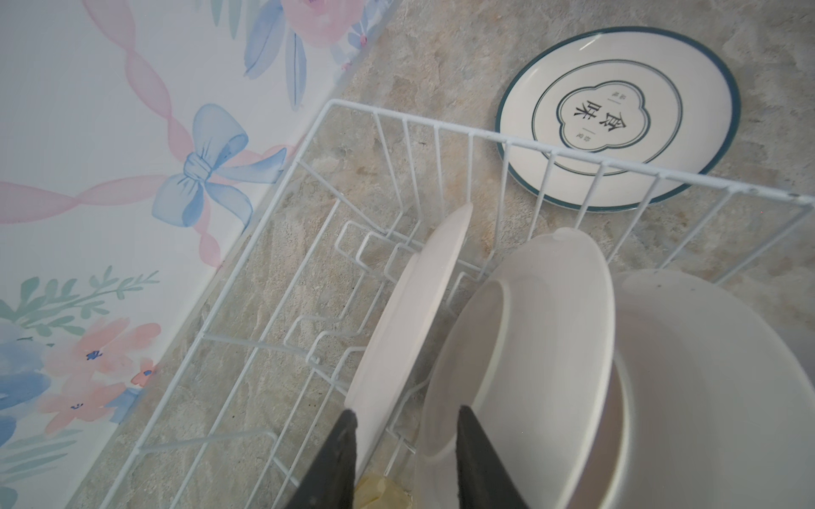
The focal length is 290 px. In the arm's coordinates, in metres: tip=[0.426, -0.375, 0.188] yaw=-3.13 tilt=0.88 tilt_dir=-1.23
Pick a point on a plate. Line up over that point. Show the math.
Plate: pixel (629, 92)
Spot straight below the gripper: (469, 393)
Offset right in the picture: about 0.166 m
Offset up in the picture: about 0.238 m
Picture right, in the arm's axes = (cos(yaw), sin(yaw)) = (cos(-3.13), sin(-3.13)) = (-1.000, -0.012)
Picture up, in the arm's axes = (-sin(yaw), cos(yaw)) = (0.012, -1.000)
Move = offset right * picture right + offset up * picture up = 0.166 * (-1.000, -0.012) + 0.238 * (0.012, -1.000) = (-0.163, -0.240) m
New position = tip + move = (0.426, -0.375) + (-0.163, -0.240) = (0.263, -0.615) m
Length of the move = sqrt((-0.163)^2 + (-0.240)^2) = 0.290 m
Lined up already (within 0.02 m)? 0.290 >= 0.02, so no
